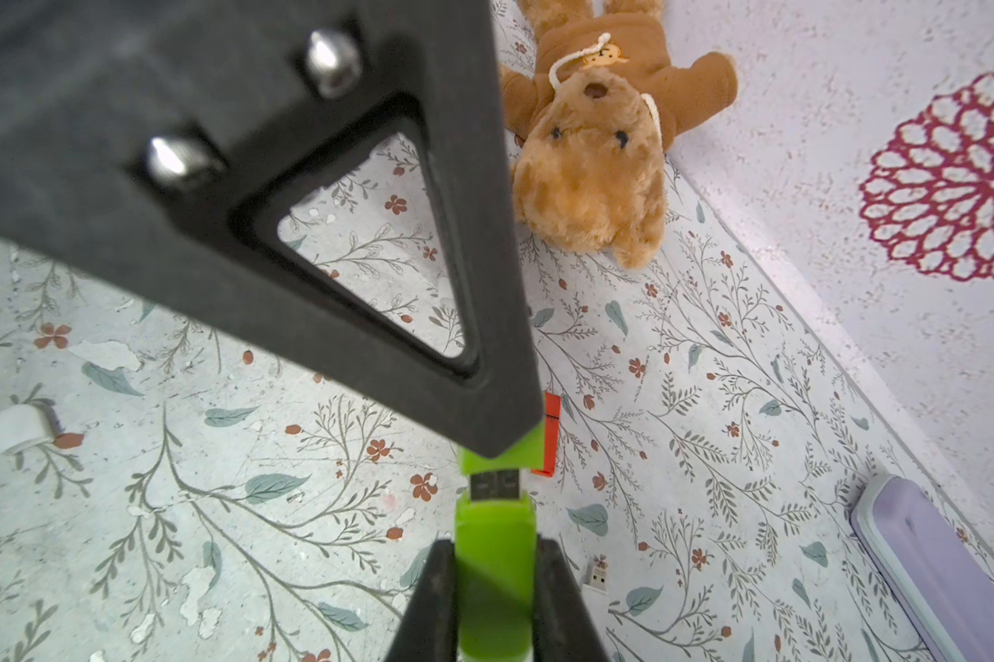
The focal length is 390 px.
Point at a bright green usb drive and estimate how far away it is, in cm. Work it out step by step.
Position in the image: (494, 539)
Edges: (454, 540), (536, 546)
Size in the image = √((536 − 454)² + (546 − 540)²) = 82 px
Real size ≈ 1.8 cm
Depth = focal length × real size / size in the image = 390 × 1.8 / 82 = 8.6 cm
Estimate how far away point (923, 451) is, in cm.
47.0
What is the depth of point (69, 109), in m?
0.042
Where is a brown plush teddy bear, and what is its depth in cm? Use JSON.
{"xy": [598, 114], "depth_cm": 27.5}
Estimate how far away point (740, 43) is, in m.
0.411
